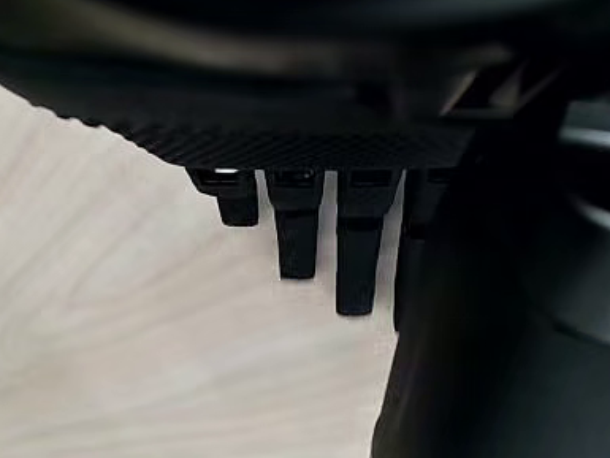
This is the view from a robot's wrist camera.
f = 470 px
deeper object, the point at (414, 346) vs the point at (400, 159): The point at (400, 159)
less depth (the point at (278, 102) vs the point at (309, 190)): The point at (278, 102)
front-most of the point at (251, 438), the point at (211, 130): The point at (211, 130)
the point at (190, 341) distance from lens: 9 inches
